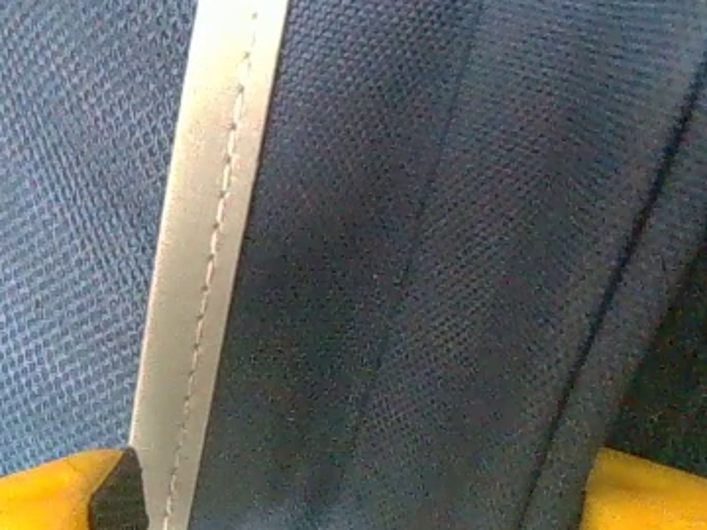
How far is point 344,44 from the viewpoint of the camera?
0.292 feet

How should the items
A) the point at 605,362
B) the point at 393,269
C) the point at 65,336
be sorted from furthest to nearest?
the point at 65,336
the point at 393,269
the point at 605,362

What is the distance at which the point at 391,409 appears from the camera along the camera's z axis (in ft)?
0.309

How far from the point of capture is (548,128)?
79 millimetres

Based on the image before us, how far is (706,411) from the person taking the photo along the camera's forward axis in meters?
0.088

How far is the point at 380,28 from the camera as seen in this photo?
8.7 cm

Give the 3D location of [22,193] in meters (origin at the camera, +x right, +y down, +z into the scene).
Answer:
(-0.051, -0.011, 0.115)

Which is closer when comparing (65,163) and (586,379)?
(586,379)

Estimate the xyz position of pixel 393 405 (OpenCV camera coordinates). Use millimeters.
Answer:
(5, 16, 94)

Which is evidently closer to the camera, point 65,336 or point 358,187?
point 358,187

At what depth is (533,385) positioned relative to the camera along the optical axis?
7.9 cm

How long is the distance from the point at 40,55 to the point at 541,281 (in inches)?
3.03

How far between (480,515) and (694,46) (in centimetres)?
5.1

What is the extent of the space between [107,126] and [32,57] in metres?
0.016

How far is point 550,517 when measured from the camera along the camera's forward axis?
0.258 feet

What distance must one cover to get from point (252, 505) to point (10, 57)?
7.3 centimetres

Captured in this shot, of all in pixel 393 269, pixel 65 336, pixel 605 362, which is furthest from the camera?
pixel 65 336

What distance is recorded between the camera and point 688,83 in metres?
0.066

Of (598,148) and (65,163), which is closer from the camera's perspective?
(598,148)

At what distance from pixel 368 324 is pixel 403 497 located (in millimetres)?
20

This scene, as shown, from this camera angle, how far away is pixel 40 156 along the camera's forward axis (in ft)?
0.369

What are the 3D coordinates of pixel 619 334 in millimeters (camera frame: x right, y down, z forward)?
(24, 6, 71)
